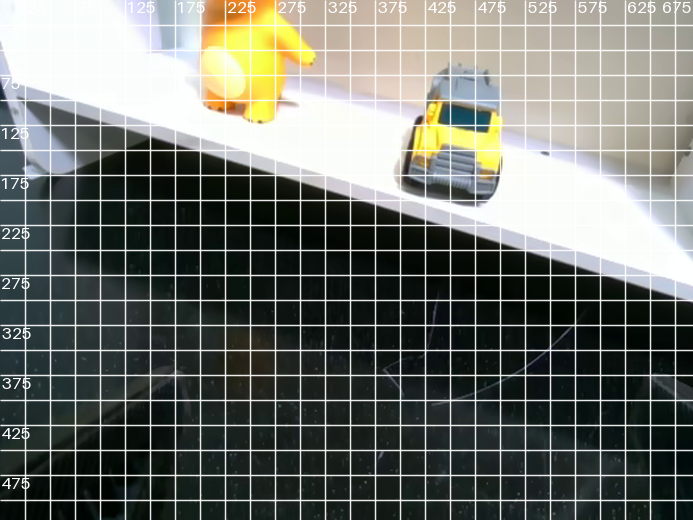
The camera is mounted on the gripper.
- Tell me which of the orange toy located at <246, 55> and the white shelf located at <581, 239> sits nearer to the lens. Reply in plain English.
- I'd say the white shelf.
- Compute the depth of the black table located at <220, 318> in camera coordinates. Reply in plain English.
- 12.9 in.
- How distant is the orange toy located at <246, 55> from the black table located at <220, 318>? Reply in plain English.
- Somewhere around 7.6 in.
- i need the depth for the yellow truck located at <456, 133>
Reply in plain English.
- Close to 11.3 in.
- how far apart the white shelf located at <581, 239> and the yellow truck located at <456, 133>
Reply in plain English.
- ~4.1 in
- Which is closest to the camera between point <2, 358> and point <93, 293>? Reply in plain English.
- Point <2, 358>, by the look of it.
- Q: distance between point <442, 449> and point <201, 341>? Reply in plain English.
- That's roughly 6.5 in.
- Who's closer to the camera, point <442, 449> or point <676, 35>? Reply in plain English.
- Point <442, 449> is closest.
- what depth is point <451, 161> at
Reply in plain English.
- Approximately 11.2 in.
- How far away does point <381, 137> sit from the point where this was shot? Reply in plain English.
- Point <381, 137> sits about 15.2 in away.
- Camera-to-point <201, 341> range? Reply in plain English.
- Close to 12.2 in.
